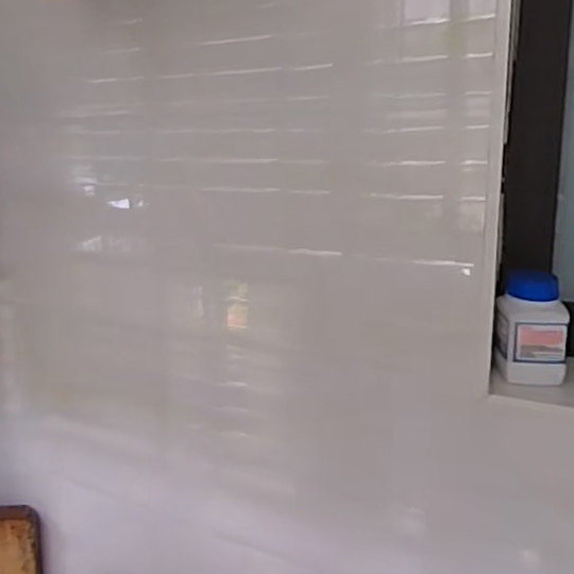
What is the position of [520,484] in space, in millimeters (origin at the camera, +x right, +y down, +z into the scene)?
(348, 296, 1052)

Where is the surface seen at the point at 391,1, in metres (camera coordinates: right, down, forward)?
(0.336, -0.950, 1.968)

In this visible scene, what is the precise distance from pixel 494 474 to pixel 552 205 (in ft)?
1.603

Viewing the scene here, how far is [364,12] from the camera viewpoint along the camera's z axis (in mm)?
2053

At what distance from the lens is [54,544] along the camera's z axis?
1113mm

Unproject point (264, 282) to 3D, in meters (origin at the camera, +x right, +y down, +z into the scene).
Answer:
(-0.110, -0.032, 2.498)

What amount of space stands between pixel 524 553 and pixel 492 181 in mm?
648

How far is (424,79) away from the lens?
2.185 m

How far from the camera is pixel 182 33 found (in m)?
2.272

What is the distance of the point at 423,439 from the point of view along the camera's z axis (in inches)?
45.10

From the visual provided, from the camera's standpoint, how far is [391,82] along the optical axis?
2.246 meters

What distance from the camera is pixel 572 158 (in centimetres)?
76.7

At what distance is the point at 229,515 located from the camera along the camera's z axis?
1.223 m

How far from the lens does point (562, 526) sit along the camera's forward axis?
3.320 feet

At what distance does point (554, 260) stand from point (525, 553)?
49.2cm

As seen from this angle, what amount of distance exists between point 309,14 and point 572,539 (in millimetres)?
1808

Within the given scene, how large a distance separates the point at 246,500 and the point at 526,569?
0.481 m
